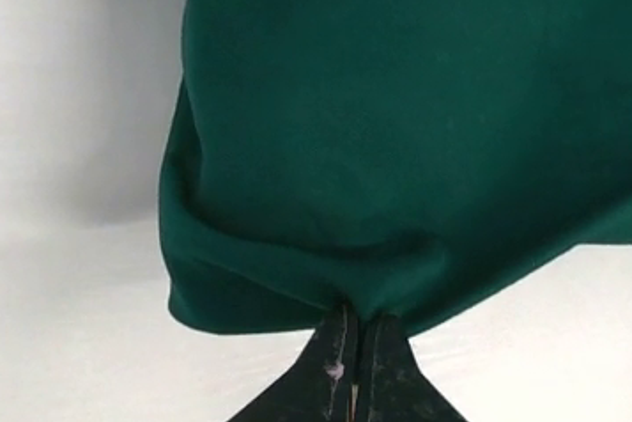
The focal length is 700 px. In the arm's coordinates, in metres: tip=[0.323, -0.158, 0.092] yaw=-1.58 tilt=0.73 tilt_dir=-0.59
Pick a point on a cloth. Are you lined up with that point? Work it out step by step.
Cloth: pixel (491, 41)
Going straight down, the gripper lands at: (262, 233)
Offset right in the image: about 0.052 m
Offset up in the image: about 0.057 m
Image right, in the arm's axes = (cos(yaw), sin(yaw)) = (cos(-1.58), sin(-1.58)) = (-0.009, -1.000)
Image up, in the arm's axes = (-sin(yaw), cos(yaw)) = (1.000, -0.009)
Move = offset right * image right + offset up * image up = 0.052 * (-0.009, -1.000) + 0.057 * (1.000, -0.009) = (0.057, -0.053) m
Target = tip + move = (0.323, -0.158) + (0.057, -0.053) = (0.380, -0.211) m
Length of the move = sqrt(0.057^2 + (-0.053)^2) = 0.078 m
Lined up (within 0.02 m)? 0.078 >= 0.02, so no
